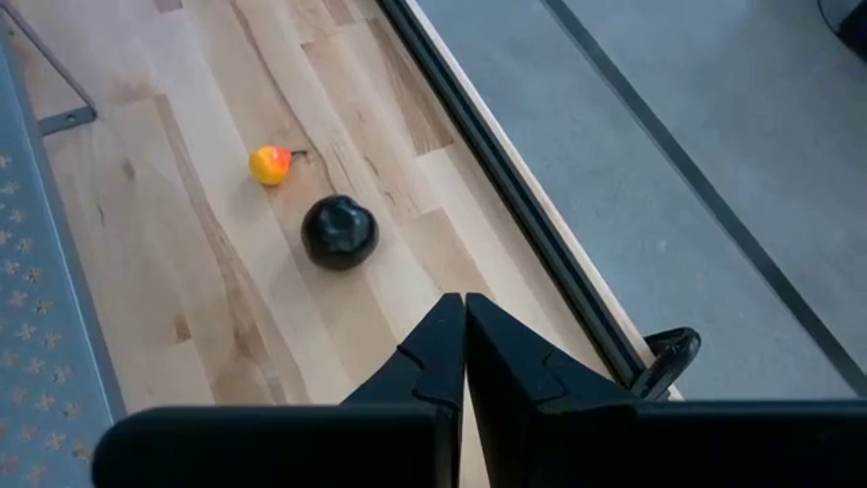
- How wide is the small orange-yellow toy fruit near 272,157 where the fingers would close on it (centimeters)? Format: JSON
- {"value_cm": 3.1}
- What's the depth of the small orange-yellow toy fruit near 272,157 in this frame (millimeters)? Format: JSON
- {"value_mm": 355}
